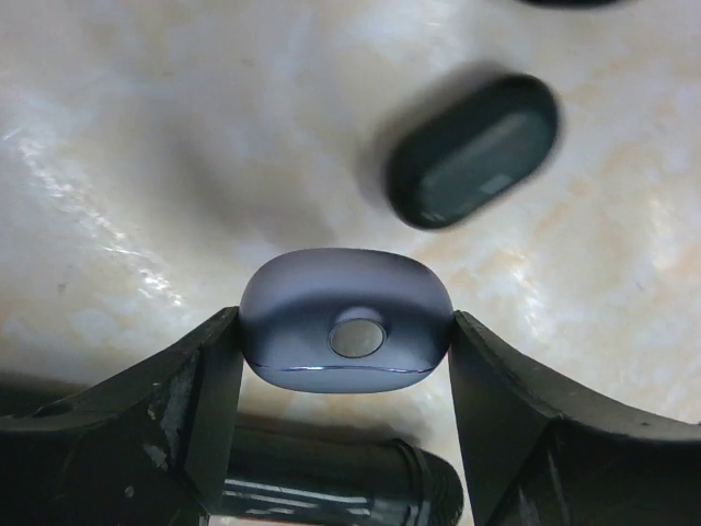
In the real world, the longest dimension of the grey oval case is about 2 inches.
